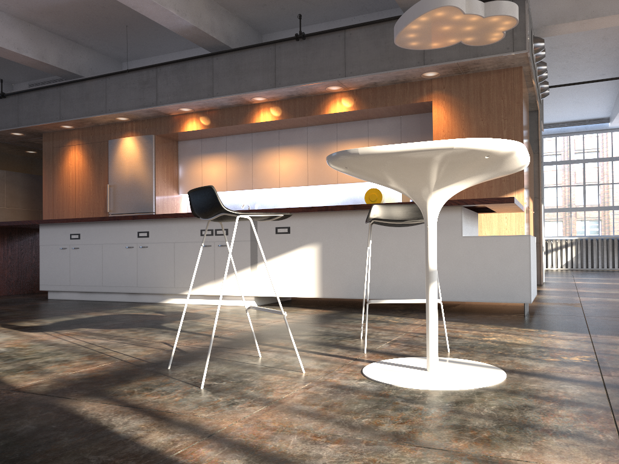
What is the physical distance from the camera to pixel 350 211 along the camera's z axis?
16.2ft

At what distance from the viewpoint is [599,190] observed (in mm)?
14317

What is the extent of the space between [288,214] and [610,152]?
558 inches

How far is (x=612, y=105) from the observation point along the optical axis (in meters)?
12.8

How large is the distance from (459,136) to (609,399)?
5102 millimetres

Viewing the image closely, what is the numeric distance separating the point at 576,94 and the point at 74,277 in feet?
35.3

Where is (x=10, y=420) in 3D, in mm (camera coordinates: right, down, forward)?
(-1051, 577, 1750)

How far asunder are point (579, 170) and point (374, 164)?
14.1m

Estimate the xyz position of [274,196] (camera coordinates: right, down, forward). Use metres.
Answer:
(-0.93, -0.75, 8.56)

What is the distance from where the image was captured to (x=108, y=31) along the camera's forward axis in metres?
8.21

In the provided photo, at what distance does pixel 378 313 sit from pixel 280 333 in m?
1.32

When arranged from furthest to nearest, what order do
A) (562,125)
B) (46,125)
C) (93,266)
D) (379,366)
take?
(562,125) → (46,125) → (93,266) → (379,366)

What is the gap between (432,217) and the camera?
236cm

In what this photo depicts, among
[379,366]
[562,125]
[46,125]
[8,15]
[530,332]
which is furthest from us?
[562,125]

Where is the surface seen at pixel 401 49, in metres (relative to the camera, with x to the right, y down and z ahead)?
(0.83, -2.33, 6.42)

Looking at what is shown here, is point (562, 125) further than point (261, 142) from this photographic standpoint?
Yes

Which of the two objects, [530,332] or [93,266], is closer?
[530,332]

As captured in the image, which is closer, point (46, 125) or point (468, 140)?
point (468, 140)

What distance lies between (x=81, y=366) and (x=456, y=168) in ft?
6.47

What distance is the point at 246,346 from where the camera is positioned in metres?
3.08

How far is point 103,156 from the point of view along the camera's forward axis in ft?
29.5

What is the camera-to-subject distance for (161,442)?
1.53m

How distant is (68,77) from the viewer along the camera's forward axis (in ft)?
28.9
